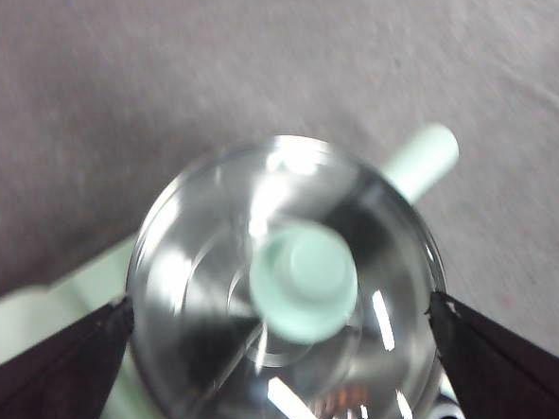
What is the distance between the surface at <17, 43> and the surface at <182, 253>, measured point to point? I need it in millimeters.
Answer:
305 mm
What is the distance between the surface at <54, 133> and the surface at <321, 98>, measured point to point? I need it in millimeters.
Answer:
247 mm
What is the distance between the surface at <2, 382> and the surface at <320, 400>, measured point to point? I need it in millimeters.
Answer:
154 mm
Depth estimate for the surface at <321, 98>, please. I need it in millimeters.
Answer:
433 mm
